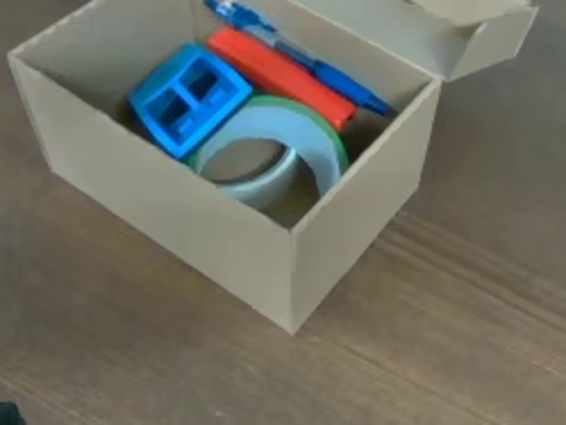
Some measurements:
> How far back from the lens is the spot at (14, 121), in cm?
~51.8 centimeters
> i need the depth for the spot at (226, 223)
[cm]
~37.4 centimeters
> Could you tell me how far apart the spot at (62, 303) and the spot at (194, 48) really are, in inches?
~6.3 inches
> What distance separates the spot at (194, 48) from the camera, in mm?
~423 millimeters
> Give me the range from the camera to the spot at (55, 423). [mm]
~399 millimeters
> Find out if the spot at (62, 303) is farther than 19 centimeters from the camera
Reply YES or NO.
YES
